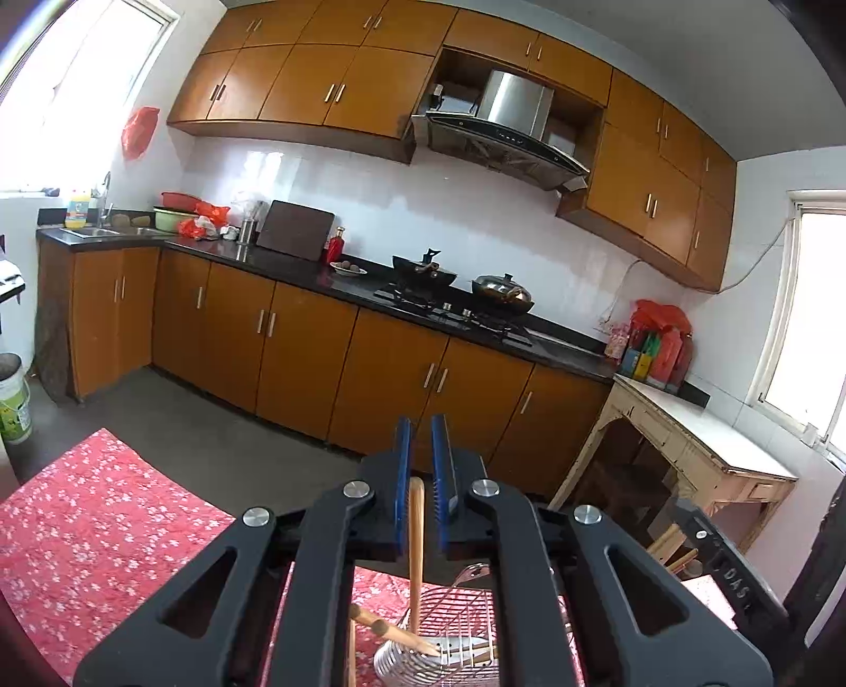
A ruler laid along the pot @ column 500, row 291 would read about 0.28 meters.
